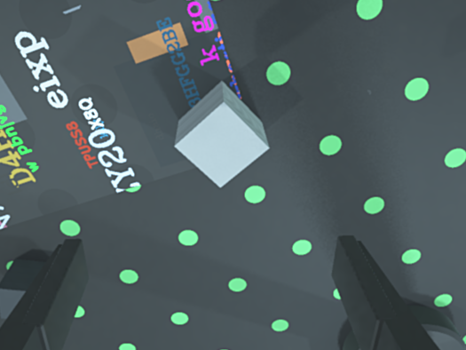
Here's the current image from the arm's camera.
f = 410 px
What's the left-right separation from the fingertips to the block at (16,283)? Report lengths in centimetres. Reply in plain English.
Lining my fingers up with the block at (16,283) takes a sideways move of 12.5 centimetres to the left.
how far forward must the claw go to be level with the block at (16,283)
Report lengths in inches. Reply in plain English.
Only counting the approach direction, the block at (16,283) is forward of the fingertip plane by 3.7 inches.
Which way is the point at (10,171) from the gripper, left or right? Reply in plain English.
The point at (10,171) is positioned to the gripper's left.
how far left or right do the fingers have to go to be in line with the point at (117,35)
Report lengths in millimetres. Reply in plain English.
Compared with the fingertips, the point at (117,35) sits off to the side by 47 millimetres to the left.
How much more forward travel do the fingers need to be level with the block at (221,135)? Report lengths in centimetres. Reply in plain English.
To be level with the block at (221,135), the gripper must still advance 7.8 centimetres.
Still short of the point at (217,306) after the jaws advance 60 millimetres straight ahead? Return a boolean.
True
